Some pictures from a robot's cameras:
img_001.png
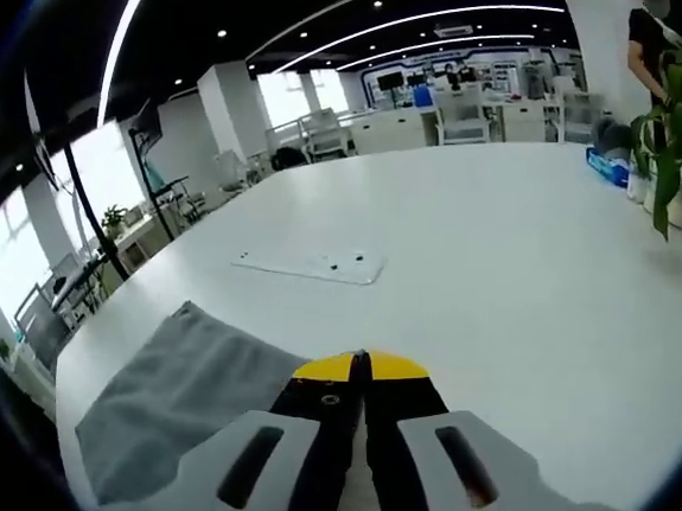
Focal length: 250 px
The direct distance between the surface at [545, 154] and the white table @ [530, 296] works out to 20 inches.
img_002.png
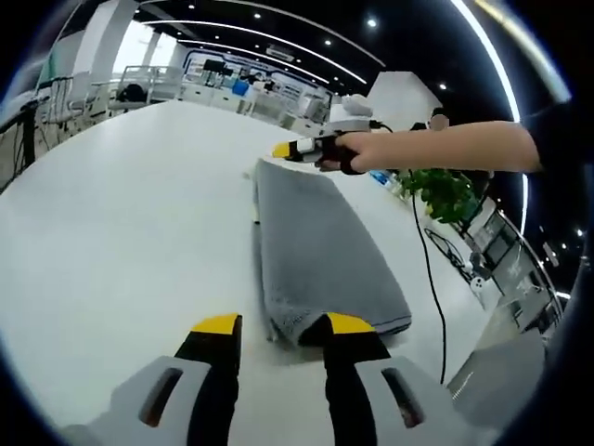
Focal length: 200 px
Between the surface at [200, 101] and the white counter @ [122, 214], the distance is 105 inches.
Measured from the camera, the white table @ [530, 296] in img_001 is 7 inches away.
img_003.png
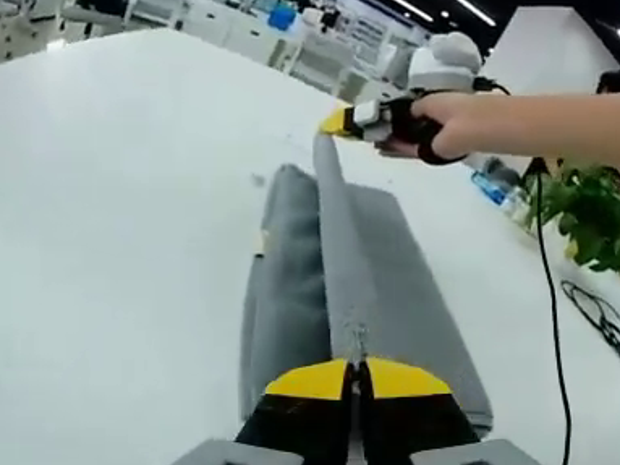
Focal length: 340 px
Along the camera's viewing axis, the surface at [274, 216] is 14 inches out.
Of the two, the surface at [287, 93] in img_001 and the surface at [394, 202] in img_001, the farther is the surface at [287, 93] in img_001.
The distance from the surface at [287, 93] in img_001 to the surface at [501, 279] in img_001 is 254 inches.
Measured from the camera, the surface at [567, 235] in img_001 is 8 inches away.
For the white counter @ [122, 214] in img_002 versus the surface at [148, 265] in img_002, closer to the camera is the surface at [148, 265] in img_002.
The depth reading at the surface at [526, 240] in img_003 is 31 inches.
